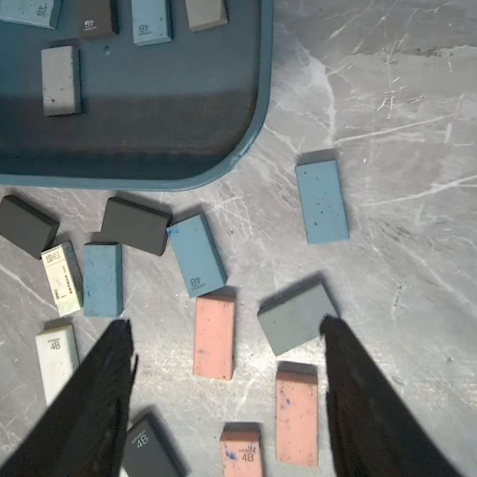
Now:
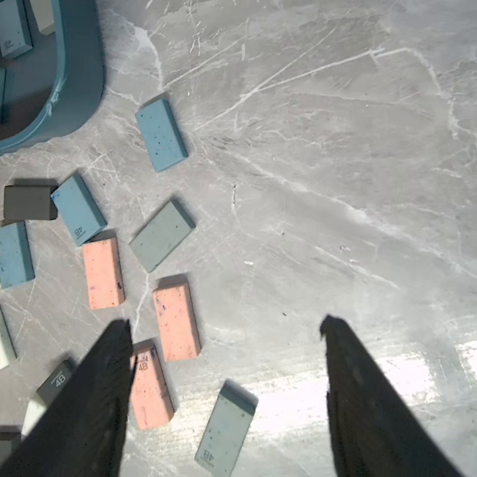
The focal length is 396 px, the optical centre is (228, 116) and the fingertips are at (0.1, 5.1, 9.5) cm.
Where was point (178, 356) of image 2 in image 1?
[294, 460]
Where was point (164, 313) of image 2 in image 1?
[287, 407]
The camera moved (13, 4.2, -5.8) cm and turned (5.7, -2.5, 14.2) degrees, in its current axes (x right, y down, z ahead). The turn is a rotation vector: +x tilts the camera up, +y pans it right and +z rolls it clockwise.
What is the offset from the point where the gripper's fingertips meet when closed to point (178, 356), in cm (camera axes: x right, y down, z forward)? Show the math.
Match in image 1: (294, 460)
Lens distortion: small
With the camera's turn undone = (294, 460) rotated by (-5.7, 2.5, -14.2) degrees = (416, 508)
Parallax in x = 416 - 178 = 238 px
Pixels from centre = 416 - 228 = 188 px
Depth = (focal length * move right - pixels from centre * move ahead) / parallax = (396 * 13 - 188 * (-5.8)) / 238 = (5148 - (-1090.4)) / 238 = 6238.4 / 238 = 26.2 cm
Right of the camera ≈ -3.3 cm
Down from the camera ≈ 14.8 cm
From the fingertips = (right, down, depth) - fingertips = (-3.3, 14.8, 26.2) - (0.1, 5.1, 9.5) = (-3.4, 9.7, 16.7) cm
Between the fingers? no
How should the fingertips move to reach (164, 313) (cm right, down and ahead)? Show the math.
Match in image 1: (287, 407)
Lens distortion: small
With the camera's turn undone = (287, 407) rotated by (-5.7, 2.5, -14.2) degrees = (392, 448)
Parallax in x = 392 - 164 = 228 px
Pixels from centre = 392 - 228 = 164 px
Depth = (focal length * move right - pixels from centre * move ahead) / parallax = (396 * 13 - 164 * (-5.8)) / 228 = (5148 - (-951.2)) / 228 = 6099.2 / 228 = 26.8 cm
Right of the camera ≈ -4.3 cm
Down from the camera ≈ 12.4 cm
From the fingertips = (right, down, depth) - fingertips = (-4.3, 12.4, 26.8) - (0.1, 5.1, 9.5) = (-4.4, 7.3, 17.3) cm
Between the fingers? no
